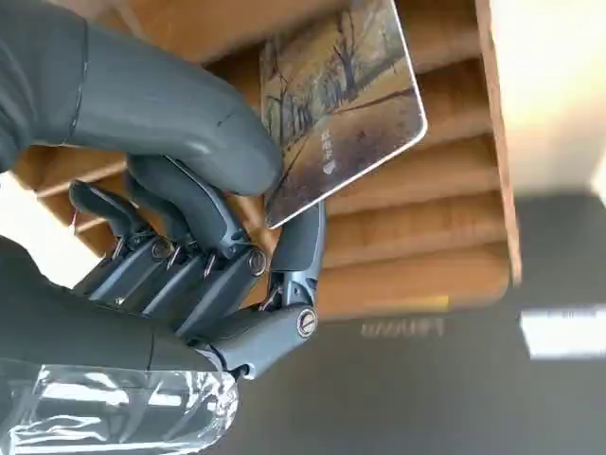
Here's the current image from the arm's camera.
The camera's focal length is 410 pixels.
point (524, 372) range from camera	279 mm
point (455, 421) range from camera	268 mm
point (430, 39) range from camera	140 mm
point (573, 117) range from camera	294 mm
point (438, 319) range from camera	321 mm
point (358, 247) range from camera	214 mm
depth at point (384, 299)	227 mm
